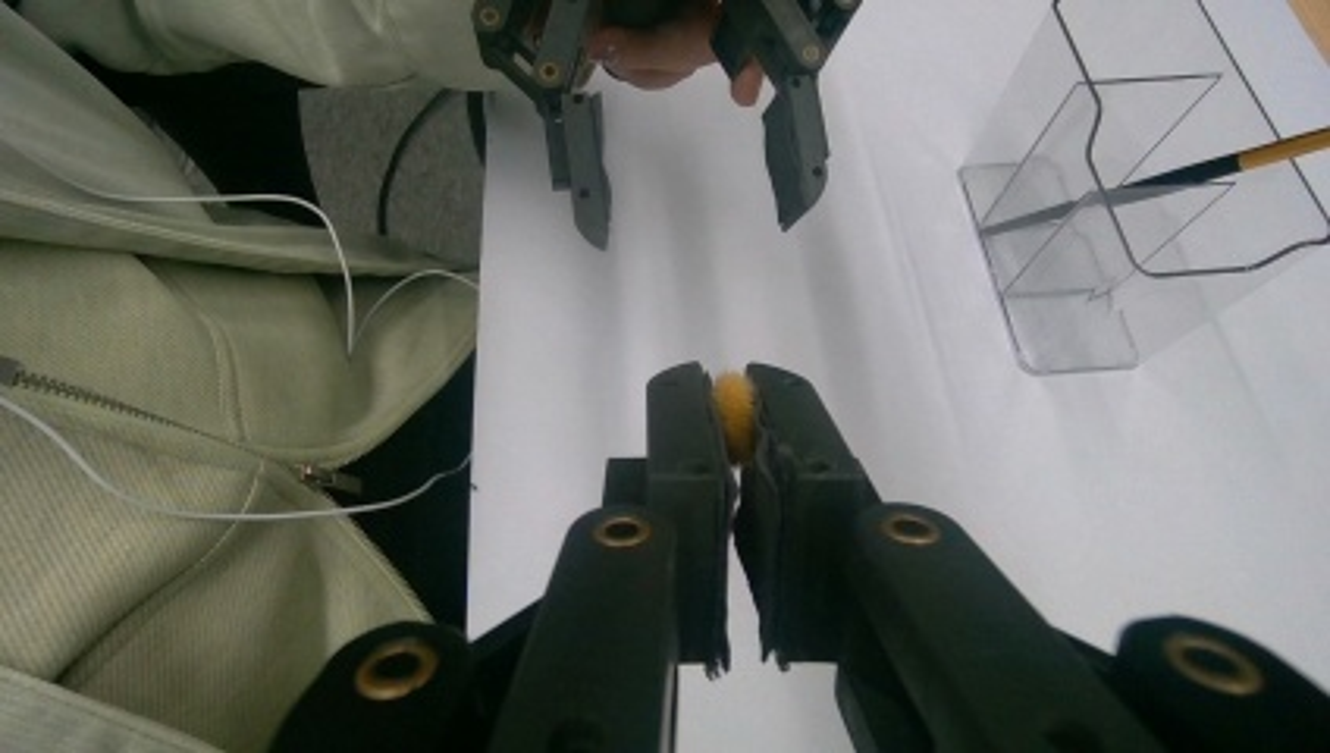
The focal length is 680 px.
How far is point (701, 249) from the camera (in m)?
0.349
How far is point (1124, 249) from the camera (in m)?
0.247
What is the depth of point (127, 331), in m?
0.260
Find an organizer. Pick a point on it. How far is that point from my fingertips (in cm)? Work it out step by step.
Where the fingertips would meet: pixel (717, 429), depth ≈ 11.2 cm
Organizer: pixel (1127, 101), depth ≈ 27.8 cm
Ahead = object depth - fingertip depth = 27.8 - 11.2 = 16.6 cm
Right of the fingertips ≈ 18.2 cm
Down from the fingertips ≈ -12.2 cm
Distance = √(ahead² + right² + down²) = √(16.6² + 18.2² + (-12.2)²) = 27.5 cm
